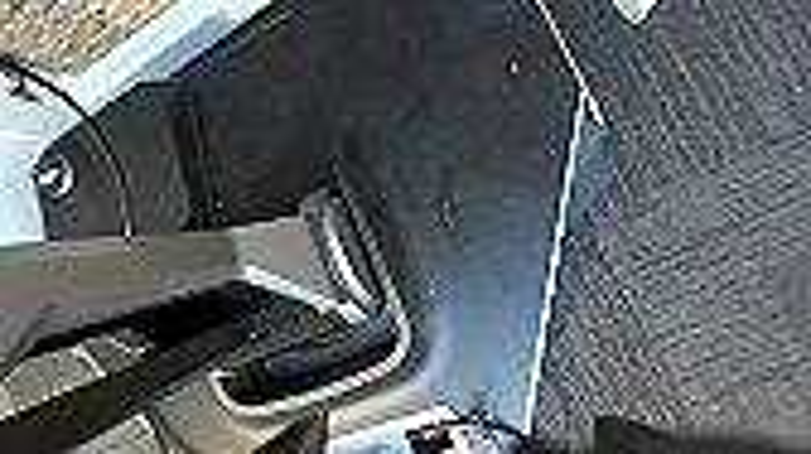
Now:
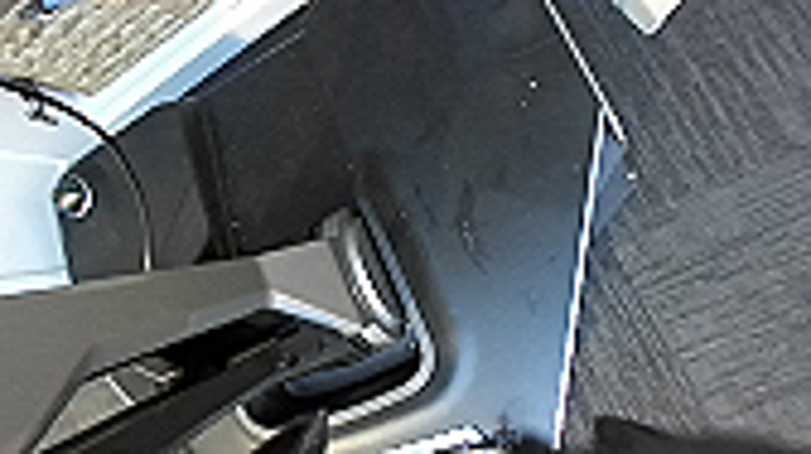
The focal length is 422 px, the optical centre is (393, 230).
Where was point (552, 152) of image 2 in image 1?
[532, 135]
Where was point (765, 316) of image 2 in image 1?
[740, 306]
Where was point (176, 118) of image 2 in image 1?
[158, 99]
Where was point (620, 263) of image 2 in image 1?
[601, 252]
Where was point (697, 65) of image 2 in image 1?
[682, 56]
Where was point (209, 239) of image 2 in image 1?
[190, 218]
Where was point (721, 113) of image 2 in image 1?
[704, 104]
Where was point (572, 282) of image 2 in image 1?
[547, 265]
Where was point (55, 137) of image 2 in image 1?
[34, 114]
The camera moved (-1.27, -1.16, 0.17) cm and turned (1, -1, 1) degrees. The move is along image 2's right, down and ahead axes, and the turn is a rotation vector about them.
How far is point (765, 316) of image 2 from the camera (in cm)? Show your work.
Match in image 1: (740, 306)
Lens distortion: small
With the camera's turn undone = (740, 306) rotated by (-1, 1, -1) degrees = (755, 309)
Parallax in x = 755 − 765 = -10 px
Pixels from centre = 755 − 393 = 362 px
Depth = (focal length × move right − pixels from centre × move ahead) ÷ parallax = (422 × (-1.27) − 362 × 0.17) ÷ (-10) = (-535.94 − 61.54) ÷ (-10) = -597.48 ÷ (-10) = 59.7 cm
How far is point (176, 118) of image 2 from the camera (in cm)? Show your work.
Match in image 1: (158, 99)
Lens distortion: small
With the camera's turn undone = (158, 99) rotated by (-1, 1, -1) degrees = (167, 112)
Parallax in x = 167 − 176 = -9 px, too small to triangulate
Estimated depth ≈ 52.9 cm
